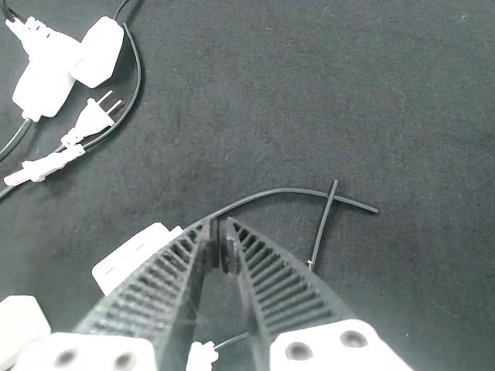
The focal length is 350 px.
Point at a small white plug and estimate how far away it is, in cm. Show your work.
Location: (93, 120)
Endpoints: (82, 112), (101, 131)
Span in the image = sqrt((101 - 82)**2 + (131 - 112)**2) = 27 px
Physical span ~ 2.0 cm
Depth = focal length * physical span / span in the image = 350 * 2.0 / 27 = 25.9 cm
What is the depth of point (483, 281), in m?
0.20
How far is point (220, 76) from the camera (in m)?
0.27
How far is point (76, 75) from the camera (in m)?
0.26
